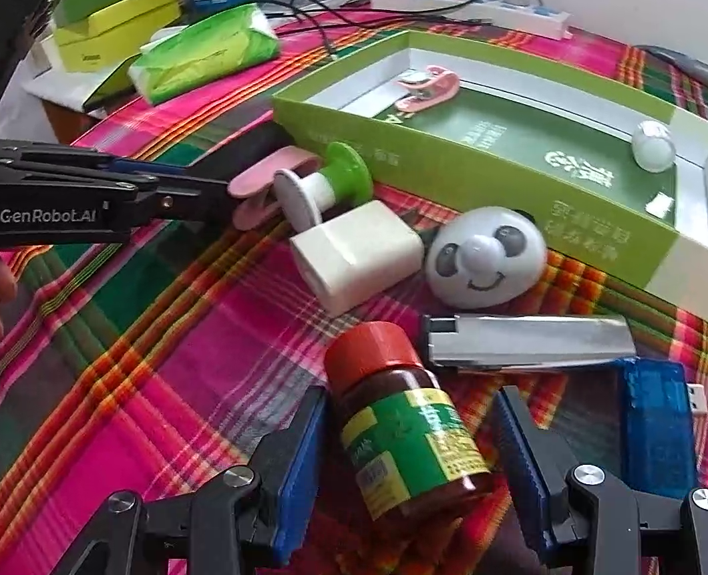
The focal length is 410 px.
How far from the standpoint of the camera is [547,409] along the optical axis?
11.9 centimetres

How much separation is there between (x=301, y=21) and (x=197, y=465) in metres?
0.509

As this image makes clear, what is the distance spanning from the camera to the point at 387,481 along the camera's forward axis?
88 mm

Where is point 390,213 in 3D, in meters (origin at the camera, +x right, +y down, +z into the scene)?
(0.014, -0.029, 0.157)

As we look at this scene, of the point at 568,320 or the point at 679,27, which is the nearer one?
the point at 568,320

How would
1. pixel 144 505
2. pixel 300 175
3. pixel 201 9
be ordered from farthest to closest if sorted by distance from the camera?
pixel 201 9 → pixel 300 175 → pixel 144 505

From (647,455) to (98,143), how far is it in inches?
15.80

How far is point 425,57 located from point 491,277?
227mm

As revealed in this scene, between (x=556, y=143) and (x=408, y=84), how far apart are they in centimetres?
9.7

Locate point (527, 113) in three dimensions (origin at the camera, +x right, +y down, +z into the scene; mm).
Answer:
(111, -116, 235)

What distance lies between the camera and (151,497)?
4.42 inches

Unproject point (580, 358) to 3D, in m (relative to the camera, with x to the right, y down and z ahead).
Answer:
(0.075, 0.024, 0.120)

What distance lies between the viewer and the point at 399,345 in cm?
11.4

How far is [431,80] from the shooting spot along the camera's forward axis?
23.4 centimetres

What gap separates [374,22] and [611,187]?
1.197 ft

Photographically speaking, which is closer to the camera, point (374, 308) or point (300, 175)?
point (374, 308)

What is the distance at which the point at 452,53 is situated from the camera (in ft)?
0.870

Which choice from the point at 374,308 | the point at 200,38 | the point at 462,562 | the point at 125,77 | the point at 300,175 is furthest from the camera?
the point at 125,77

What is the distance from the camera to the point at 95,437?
12.7cm

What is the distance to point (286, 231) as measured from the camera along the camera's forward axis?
18.4 cm

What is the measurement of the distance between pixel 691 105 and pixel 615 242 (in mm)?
304

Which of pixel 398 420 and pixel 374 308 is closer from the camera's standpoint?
pixel 398 420

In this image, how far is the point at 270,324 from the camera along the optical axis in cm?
15.2
